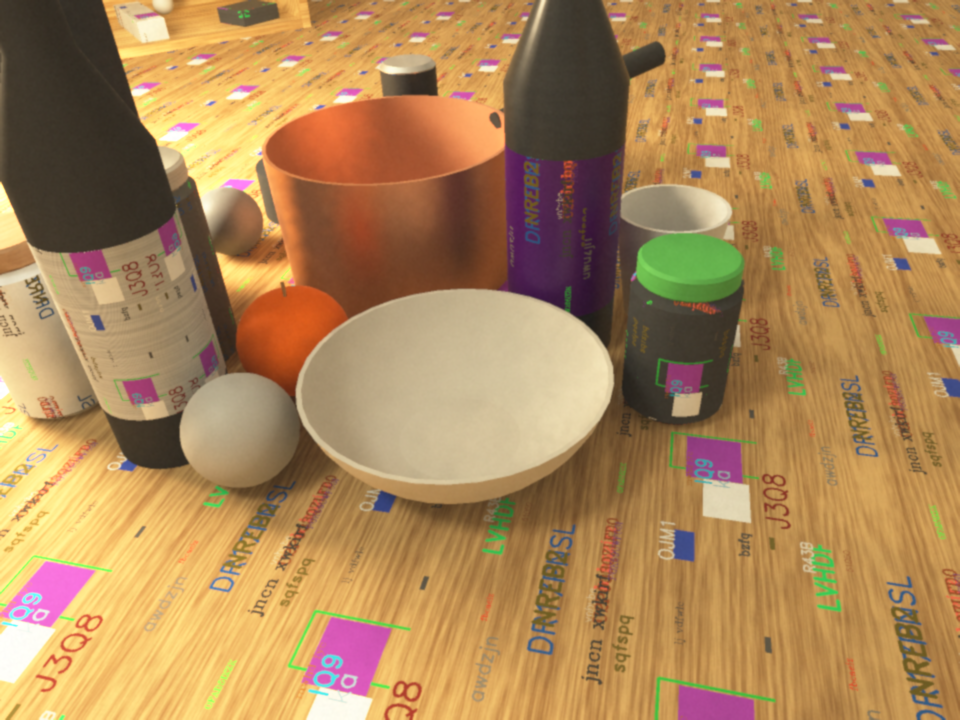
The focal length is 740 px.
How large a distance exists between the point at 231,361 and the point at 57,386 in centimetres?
11.3

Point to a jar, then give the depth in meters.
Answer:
(681,327), 0.422 meters

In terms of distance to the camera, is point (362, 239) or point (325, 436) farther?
point (362, 239)

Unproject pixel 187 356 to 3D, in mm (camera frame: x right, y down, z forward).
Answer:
(-169, -2, 429)

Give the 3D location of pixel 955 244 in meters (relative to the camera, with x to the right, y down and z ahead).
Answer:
(0.410, -0.100, 0.641)

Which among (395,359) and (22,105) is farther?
(395,359)

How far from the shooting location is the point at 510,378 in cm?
49.8

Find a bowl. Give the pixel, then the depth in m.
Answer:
(455,393), 0.499 m

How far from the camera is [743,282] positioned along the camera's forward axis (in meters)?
0.61

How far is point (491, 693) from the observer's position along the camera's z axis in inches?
13.13

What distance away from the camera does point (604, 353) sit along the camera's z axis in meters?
0.44

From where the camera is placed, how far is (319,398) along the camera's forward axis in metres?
0.45

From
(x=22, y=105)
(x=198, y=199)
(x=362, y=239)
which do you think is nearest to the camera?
(x=22, y=105)

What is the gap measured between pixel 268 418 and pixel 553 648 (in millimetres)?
194

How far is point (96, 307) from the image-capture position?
1.278 ft

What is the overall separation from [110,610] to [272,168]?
12.52 inches

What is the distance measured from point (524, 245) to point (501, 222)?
0.11m

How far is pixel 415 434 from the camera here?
1.539 feet

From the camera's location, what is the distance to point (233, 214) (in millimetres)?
645
